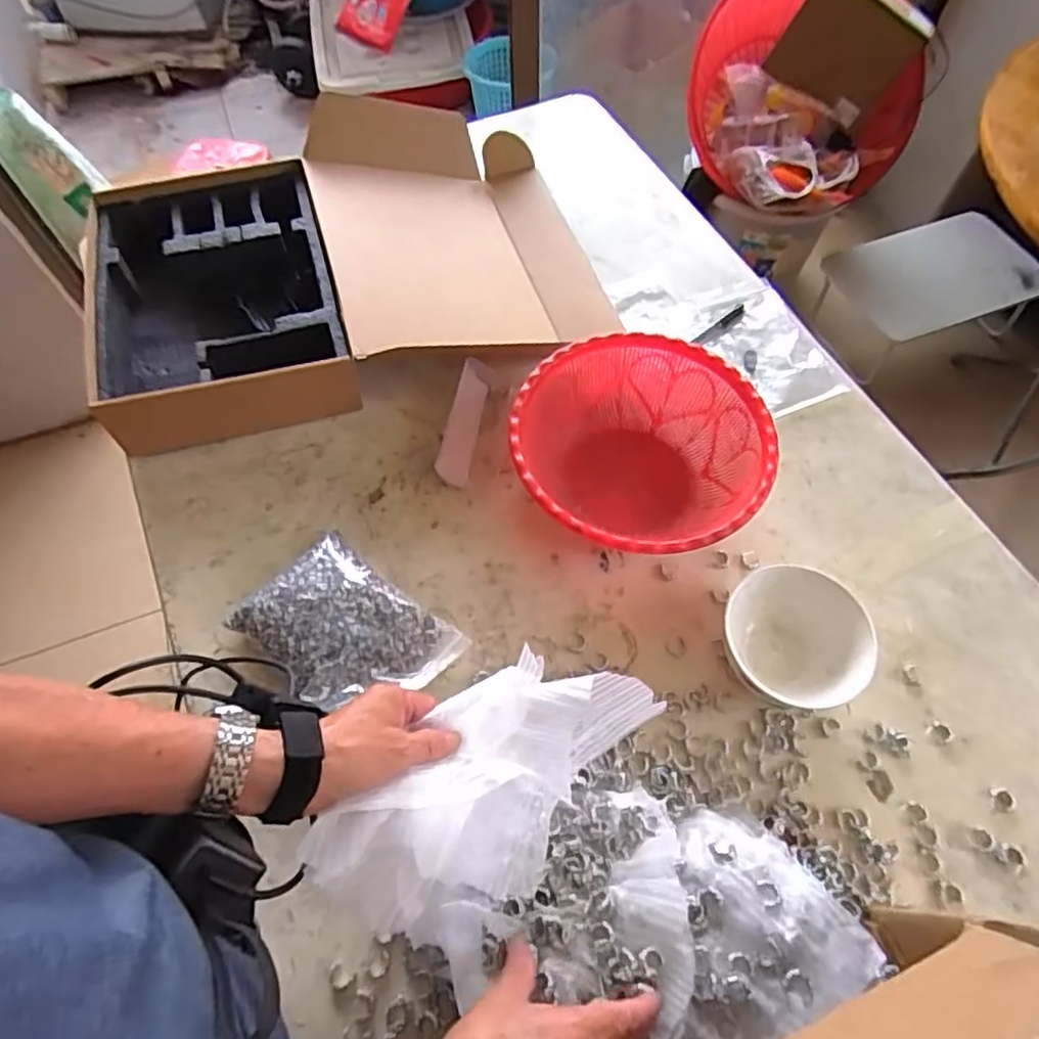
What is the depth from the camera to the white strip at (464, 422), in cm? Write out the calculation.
Edge pixels: (482, 362), (446, 484)
True size across the line of sight ≈ 13.9 cm
Size in the image = √((482 - 446)² + (484 - 362)²) = 127 px
Focal length ≈ 650 px
Depth = focal length · true size / size in the image = 650 · 13.9 / 127 = 71.1 cm
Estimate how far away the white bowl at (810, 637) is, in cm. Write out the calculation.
Edge pixels: (724, 639), (878, 640)
True size across the line of sight ≈ 13.9 cm
Size in the image = √((878 - 724)² + (640 - 639)²) = 154 px
Depth = focal length · true size / size in the image = 650 · 13.9 / 154 = 58.7 cm
